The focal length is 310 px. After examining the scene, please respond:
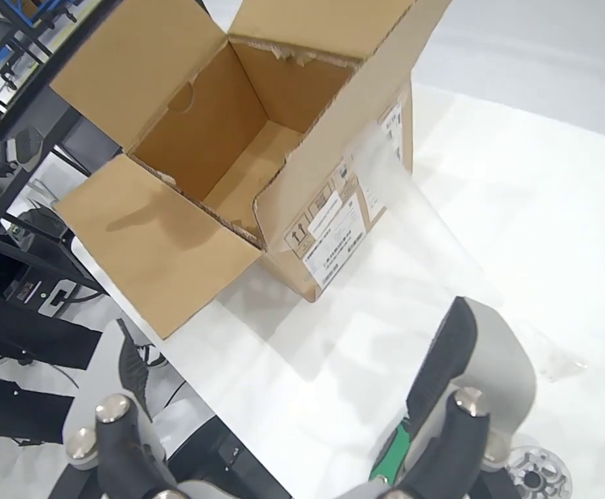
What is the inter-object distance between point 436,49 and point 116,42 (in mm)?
1480

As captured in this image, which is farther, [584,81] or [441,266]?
[584,81]

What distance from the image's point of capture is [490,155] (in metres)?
0.442

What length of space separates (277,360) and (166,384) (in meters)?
0.929

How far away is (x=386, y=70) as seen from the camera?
0.261 meters

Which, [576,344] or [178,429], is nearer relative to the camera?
[576,344]

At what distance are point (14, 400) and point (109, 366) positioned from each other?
3.397 ft

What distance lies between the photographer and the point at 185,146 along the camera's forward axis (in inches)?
20.18

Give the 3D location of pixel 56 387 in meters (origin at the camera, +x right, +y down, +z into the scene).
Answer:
(-1.108, 0.621, 1.302)

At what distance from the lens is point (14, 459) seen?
1248 millimetres

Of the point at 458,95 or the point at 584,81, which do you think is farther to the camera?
the point at 584,81

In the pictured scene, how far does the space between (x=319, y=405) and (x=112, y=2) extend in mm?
1190

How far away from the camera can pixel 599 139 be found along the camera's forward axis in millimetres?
399

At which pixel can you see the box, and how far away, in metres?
(255, 137), 0.616 metres

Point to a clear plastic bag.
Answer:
(431, 234)

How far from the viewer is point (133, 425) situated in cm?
6.9

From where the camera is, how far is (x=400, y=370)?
0.362m

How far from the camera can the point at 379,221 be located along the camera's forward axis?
0.458m

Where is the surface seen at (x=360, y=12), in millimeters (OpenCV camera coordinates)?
(65, -271, 381)
